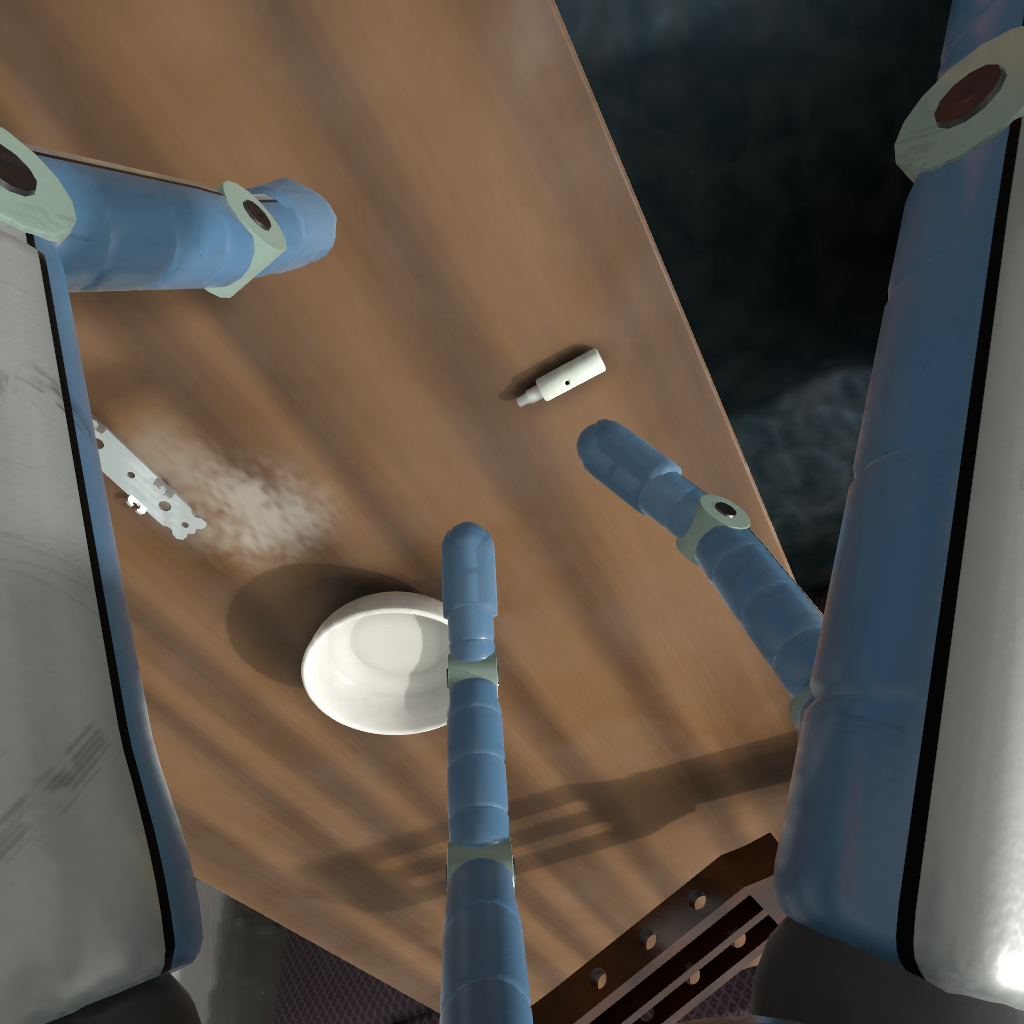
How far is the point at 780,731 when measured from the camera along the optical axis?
411mm

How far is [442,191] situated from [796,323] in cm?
62.8

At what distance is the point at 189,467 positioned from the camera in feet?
0.915

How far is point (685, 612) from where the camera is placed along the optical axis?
1.141 feet

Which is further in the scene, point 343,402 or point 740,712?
point 740,712

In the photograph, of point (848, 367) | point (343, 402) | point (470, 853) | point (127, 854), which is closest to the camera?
point (127, 854)

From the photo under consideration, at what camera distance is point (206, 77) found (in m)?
0.204

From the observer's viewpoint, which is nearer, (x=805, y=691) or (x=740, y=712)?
(x=805, y=691)

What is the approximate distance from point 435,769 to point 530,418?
0.236 metres

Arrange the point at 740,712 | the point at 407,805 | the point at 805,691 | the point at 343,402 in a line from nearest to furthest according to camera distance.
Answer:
the point at 805,691 < the point at 343,402 < the point at 740,712 < the point at 407,805

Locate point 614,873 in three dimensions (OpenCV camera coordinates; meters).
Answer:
(0.073, 0.258, 0.496)

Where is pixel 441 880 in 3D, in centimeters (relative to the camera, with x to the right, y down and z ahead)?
(-4.9, 25.7, 48.4)

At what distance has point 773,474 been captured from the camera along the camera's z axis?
0.865m

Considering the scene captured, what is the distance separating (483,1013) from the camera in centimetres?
10.6

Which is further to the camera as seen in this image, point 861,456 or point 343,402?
point 343,402

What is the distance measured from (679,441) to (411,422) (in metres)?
0.111

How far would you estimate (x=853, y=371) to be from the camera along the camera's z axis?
790 millimetres

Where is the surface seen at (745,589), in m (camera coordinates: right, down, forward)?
(0.047, 0.016, 0.141)

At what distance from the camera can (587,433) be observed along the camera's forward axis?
0.174m

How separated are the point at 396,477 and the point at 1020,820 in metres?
0.265

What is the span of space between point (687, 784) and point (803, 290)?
0.537 m

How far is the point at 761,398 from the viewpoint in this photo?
80.2 centimetres

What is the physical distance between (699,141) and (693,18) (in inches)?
3.73
